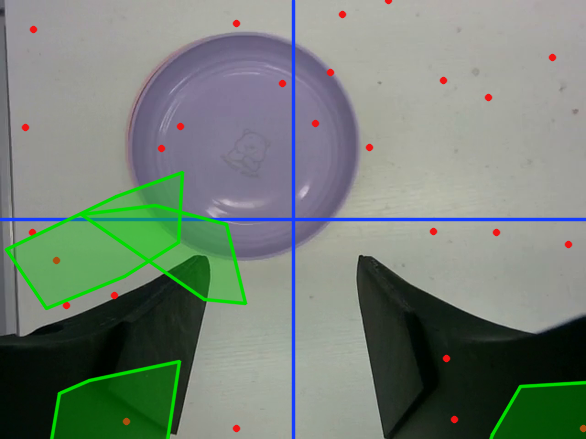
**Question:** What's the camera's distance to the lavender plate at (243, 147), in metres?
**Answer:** The camera is 0.341 metres from the lavender plate at (243, 147).

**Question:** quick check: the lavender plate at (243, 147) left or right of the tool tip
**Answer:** I'm going with left.

